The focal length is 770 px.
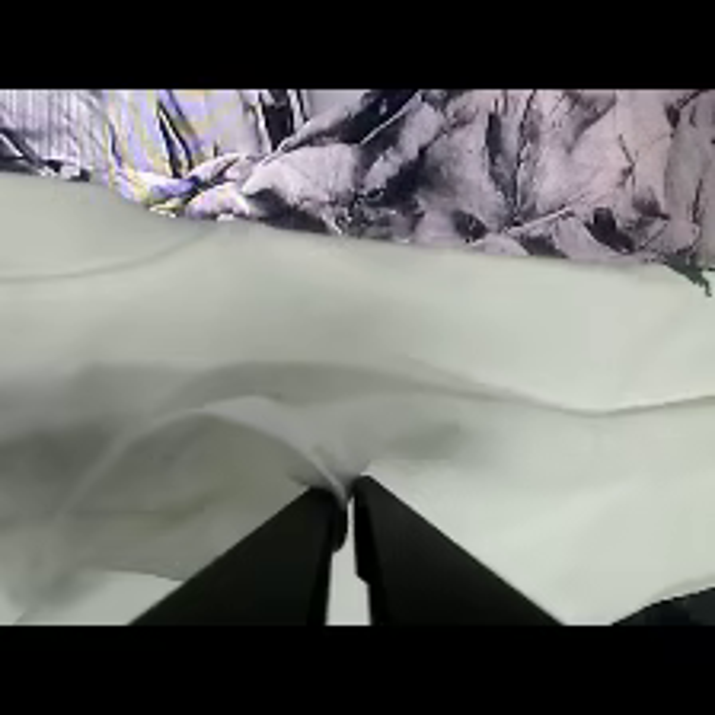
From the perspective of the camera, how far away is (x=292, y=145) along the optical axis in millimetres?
233

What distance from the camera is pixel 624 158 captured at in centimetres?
30.8

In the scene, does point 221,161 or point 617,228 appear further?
point 617,228

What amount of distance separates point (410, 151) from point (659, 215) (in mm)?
135

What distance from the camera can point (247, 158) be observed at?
0.227m

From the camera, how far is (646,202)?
1.054 feet

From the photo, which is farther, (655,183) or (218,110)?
(655,183)

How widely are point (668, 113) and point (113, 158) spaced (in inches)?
9.05

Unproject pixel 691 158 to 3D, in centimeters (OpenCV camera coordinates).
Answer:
(15.3, -9.2, 32.8)

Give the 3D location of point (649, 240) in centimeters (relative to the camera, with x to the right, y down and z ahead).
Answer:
(13.5, -5.6, 32.9)

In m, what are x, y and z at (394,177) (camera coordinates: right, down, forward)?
(0.020, -0.065, 0.254)

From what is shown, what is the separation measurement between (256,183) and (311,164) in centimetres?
1.9

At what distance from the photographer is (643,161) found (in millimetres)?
314

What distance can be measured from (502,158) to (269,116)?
94 mm

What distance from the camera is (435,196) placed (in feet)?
0.870

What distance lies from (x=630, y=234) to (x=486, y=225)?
80mm

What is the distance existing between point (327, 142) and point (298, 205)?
2.2 centimetres

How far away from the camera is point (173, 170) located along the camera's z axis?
21.6 centimetres

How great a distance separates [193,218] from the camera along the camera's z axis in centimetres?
22.4

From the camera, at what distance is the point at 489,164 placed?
27.4 centimetres

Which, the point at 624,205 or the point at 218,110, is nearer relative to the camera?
the point at 218,110
